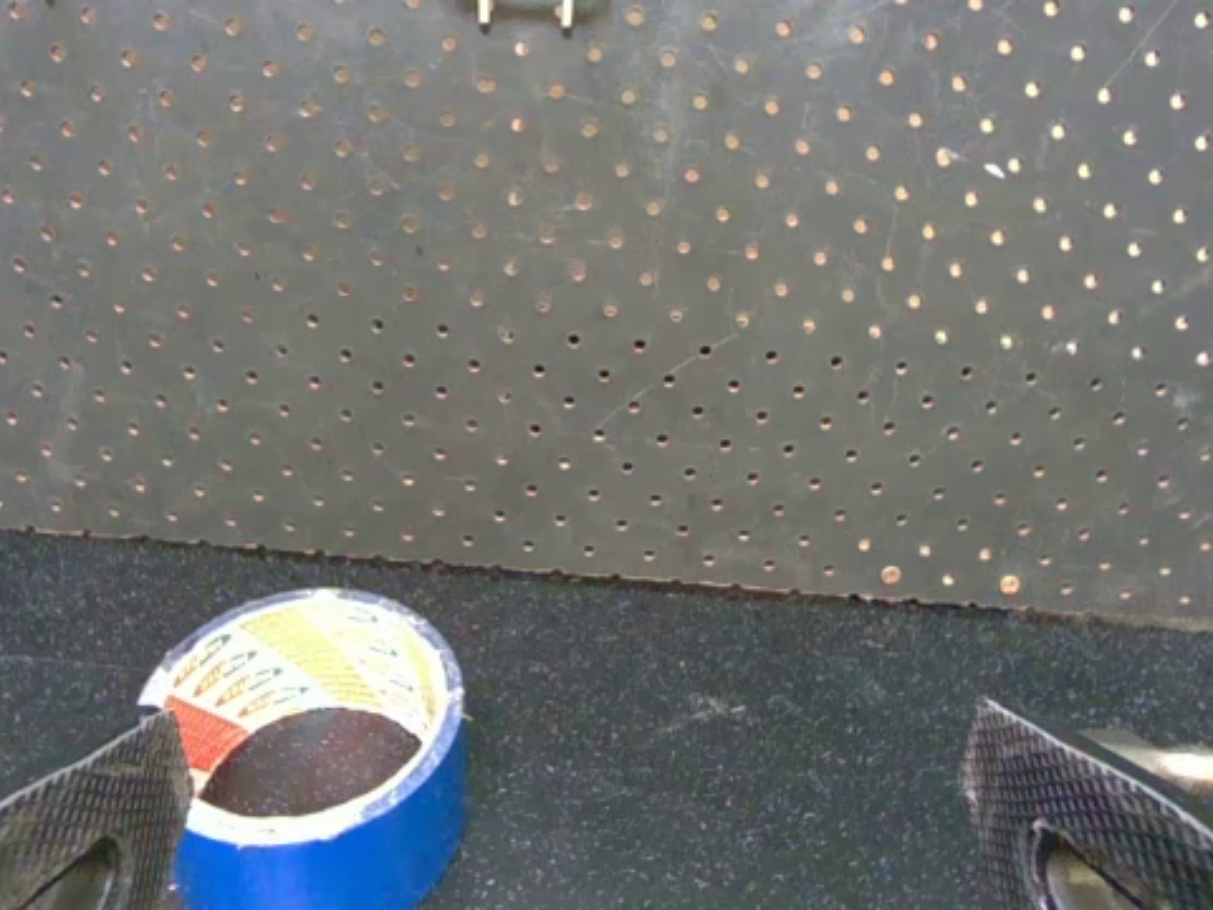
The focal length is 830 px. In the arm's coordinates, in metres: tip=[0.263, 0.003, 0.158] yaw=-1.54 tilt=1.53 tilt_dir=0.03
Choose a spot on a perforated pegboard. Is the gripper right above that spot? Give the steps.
Perforated pegboard: at (802, 294)
Spot straight below the gripper: below the image
Gap right in the image ≈ 0.082 m
Gap up in the image ≈ 0.232 m
Image right, in the arm's axes = (cos(yaw), sin(yaw)) = (cos(-1.54), sin(-1.54)) = (0.031, -1.000)
Image up, in the arm's axes = (-sin(yaw), cos(yaw)) = (1.000, 0.031)
Move = gap right × image right + gap up × image up = 0.082 × (0.031, -1.000) + 0.232 × (1.000, 0.031) = (0.235, -0.075) m
Target = tip + move = (0.263, 0.003) + (0.235, -0.075) = (0.498, -0.072) m
Length of the move = √(0.235² + (-0.075)²) = 0.247 m
Lined up (within 0.02 m)? 0.247 ≥ 0.02, so no
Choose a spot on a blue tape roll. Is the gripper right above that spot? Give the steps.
Blue tape roll: at (355, 858)
Spot straight below the gripper: below the image
Gap right in the image ≈ -0.048 m
Gap up in the image ≈ 0.057 m
Image right, in the arm's axes = (cos(yaw), sin(yaw)) = (cos(-1.54), sin(-1.54)) = (0.031, -1.000)
Image up, in the arm's axes = (-sin(yaw), cos(yaw)) = (1.000, 0.031)
Move = gap right × image right + gap up × image up = -0.048 × (0.031, -1.000) + 0.057 × (1.000, 0.031) = (0.056, 0.050) m
Target = tip + move = (0.263, 0.003) + (0.056, 0.050) = (0.319, 0.053) m
Length of the move = √(0.056² + 0.050²) = 0.075 m
Lined up (within 0.02 m)? 0.075 ≥ 0.02, so no
